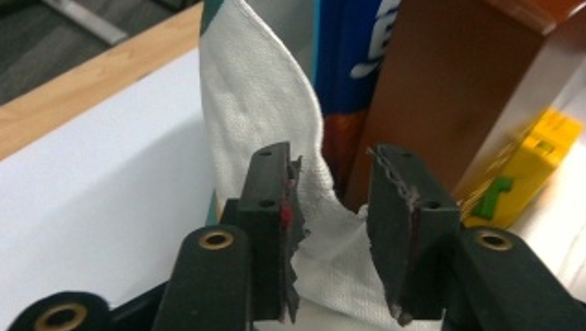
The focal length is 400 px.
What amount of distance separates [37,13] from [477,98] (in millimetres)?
1844

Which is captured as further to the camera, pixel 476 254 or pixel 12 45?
pixel 12 45

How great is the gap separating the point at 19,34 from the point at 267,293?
1757 millimetres

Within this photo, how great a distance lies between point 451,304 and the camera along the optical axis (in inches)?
2.99

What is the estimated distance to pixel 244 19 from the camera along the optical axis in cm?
13.3

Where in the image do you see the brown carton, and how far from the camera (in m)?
[477,63], 0.126 m

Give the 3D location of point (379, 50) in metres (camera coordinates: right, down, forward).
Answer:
(0.038, -0.050, 0.176)

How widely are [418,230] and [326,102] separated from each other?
0.123m

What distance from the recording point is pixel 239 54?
0.458ft

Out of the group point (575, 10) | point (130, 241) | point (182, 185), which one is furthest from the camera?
point (182, 185)

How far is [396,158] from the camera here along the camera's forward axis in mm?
98

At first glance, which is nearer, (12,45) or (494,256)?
(494,256)

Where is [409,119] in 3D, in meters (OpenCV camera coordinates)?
(0.046, -0.018, 0.157)

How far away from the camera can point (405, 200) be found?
81 mm

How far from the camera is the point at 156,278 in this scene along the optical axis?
0.244m

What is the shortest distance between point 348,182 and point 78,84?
0.298 metres

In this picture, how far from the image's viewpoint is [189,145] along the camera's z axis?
1.041 ft

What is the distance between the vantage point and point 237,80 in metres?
0.144
